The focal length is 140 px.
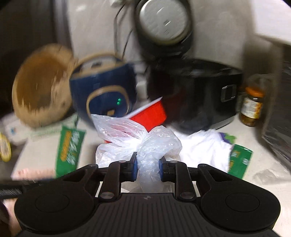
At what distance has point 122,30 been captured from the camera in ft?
1.480

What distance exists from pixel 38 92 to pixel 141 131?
53.1 centimetres

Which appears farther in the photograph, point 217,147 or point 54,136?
point 54,136

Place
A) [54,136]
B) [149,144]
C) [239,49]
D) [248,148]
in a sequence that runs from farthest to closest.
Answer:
[54,136]
[239,49]
[248,148]
[149,144]

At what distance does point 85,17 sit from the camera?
0.378 meters

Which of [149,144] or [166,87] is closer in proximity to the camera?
[149,144]

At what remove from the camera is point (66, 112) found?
46.6 cm

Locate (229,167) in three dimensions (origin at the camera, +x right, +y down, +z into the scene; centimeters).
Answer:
(16.0, 8.4, 22.3)

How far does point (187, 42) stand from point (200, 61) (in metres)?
0.113

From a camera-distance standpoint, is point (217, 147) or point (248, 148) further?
point (248, 148)

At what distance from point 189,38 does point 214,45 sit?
108mm

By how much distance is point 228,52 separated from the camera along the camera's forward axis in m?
0.397

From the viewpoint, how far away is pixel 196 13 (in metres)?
0.438

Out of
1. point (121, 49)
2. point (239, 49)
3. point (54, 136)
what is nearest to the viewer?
point (239, 49)

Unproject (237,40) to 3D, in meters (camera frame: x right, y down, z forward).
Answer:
(0.317, -0.297, 0.335)

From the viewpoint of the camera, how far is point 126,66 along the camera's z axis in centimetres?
37.0

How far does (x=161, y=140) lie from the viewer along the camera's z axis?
0.458 ft

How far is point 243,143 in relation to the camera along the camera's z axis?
0.296 meters

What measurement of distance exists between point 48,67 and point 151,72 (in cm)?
41.0

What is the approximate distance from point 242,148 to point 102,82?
15.35 inches

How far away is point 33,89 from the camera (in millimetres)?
406

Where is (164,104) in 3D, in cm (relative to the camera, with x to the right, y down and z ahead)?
(4.4, -5.3, 35.9)

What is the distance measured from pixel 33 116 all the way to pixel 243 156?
74.1 centimetres
